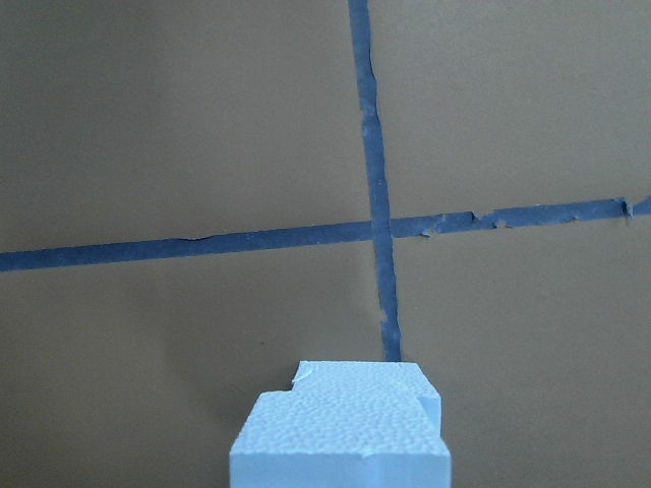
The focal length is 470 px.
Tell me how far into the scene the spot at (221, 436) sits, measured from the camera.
9.6 inches
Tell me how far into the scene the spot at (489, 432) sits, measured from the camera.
9.5 inches
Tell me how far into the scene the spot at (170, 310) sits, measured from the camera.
9.6 inches
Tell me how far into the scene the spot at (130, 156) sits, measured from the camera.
9.6 inches
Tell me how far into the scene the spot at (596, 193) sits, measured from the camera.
9.5 inches
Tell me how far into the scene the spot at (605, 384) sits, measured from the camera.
9.5 inches
